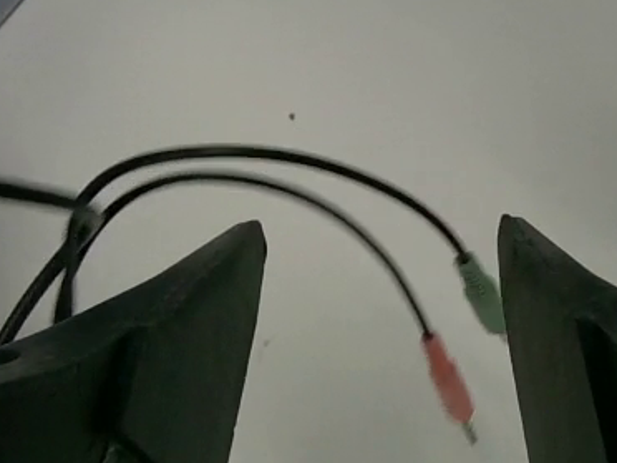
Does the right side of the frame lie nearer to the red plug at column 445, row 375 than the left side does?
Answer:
Yes
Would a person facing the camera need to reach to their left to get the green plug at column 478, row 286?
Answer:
Yes
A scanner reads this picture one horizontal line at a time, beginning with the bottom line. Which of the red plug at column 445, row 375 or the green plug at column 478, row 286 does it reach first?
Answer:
The red plug
